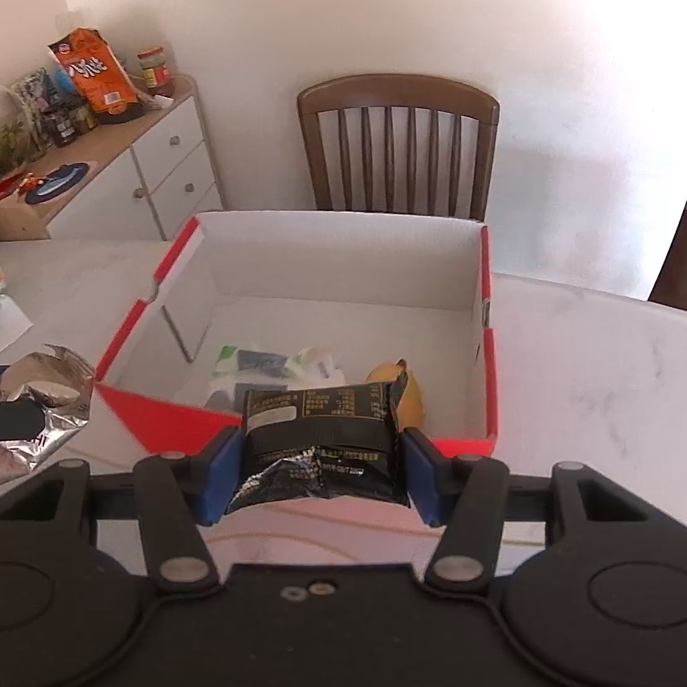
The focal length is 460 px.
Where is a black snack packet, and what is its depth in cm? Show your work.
Position in the image: (314, 443)
Opposite edges: (314, 389), (319, 497)
Span in pixels = sqrt((319 - 314)**2 + (497 - 389)**2) = 108 px
Real span ~ 3.4 cm
Distance = focal length * real span / span in pixels = 460 * 3.4 / 108 = 14.5 cm
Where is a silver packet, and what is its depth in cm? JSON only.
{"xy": [58, 381], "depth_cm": 19.6}
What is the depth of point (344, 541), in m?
0.318
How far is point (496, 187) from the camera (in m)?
1.069
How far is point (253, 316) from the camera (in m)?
0.484
